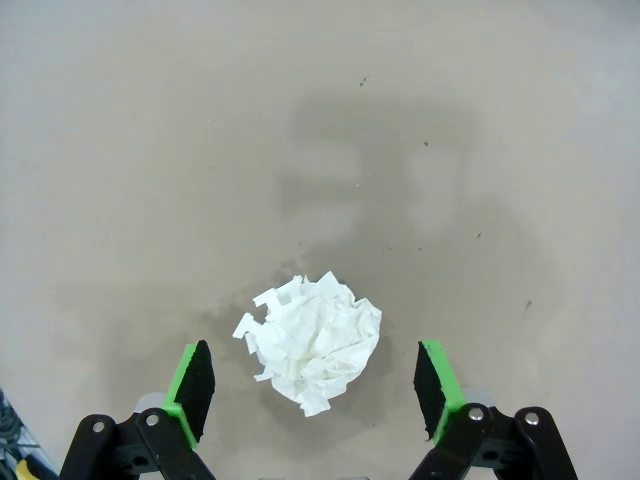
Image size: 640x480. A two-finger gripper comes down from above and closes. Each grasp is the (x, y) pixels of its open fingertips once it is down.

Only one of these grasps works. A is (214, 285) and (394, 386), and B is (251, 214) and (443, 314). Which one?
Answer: A

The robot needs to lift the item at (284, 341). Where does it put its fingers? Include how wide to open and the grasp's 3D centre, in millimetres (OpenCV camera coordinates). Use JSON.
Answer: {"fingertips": [[232, 301], [396, 360]], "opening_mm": 73, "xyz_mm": [-2, 34, 147]}

